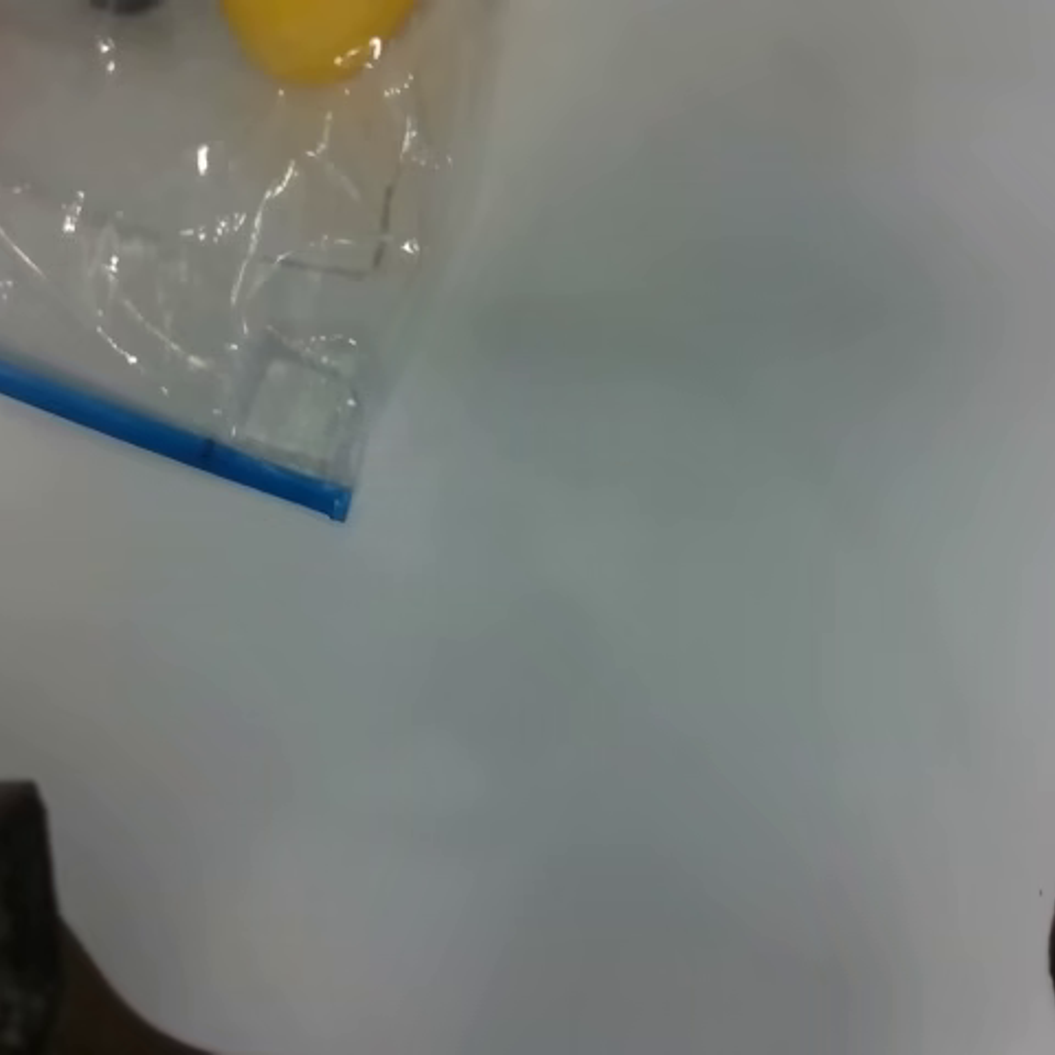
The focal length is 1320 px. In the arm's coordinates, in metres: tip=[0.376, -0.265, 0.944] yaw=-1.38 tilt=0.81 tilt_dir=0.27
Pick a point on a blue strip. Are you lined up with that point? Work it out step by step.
Blue strip: pixel (53, 396)
Going straight down, the gripper lands at: (601, 1031)
Gap right in the image ≈ -0.158 m
Gap up in the image ≈ 0.182 m
Image right, in the arm's axes = (cos(yaw), sin(yaw)) = (cos(-1.38), sin(-1.38)) = (0.190, -0.982)
Image up, in the arm's axes = (-sin(yaw), cos(yaw)) = (0.982, 0.190)
Move = gap right × image right + gap up × image up = -0.158 × (0.190, -0.982) + 0.182 × (0.982, 0.190) = (0.149, 0.190) m
Goal = tip + move = (0.376, -0.265) + (0.149, 0.190) = (0.525, -0.075) m
Distance to move = √(0.149² + 0.190²) = 0.241 m
Lined up (within 0.02 m)? 0.241 ≥ 0.02, so no
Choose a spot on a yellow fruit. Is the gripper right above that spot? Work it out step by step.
Yellow fruit: pixel (306, 42)
Going straight down, the gripper lands at: (601, 1031)
Gap right in the image ≈ -0.082 m
Gap up in the image ≈ 0.293 m
Image right, in the arm's axes = (cos(yaw), sin(yaw)) = (cos(-1.38), sin(-1.38)) = (0.190, -0.982)
Image up, in the arm's axes = (-sin(yaw), cos(yaw)) = (0.982, 0.190)
Move = gap right × image right + gap up × image up = -0.082 × (0.190, -0.982) + 0.293 × (0.982, 0.190) = (0.272, 0.136) m
Goal = tip + move = (0.376, -0.265) + (0.272, 0.136) = (0.648, -0.129) m
Distance to move = √(0.272² + 0.136²) = 0.304 m
Lined up (within 0.02 m)? 0.304 ≥ 0.02, so no
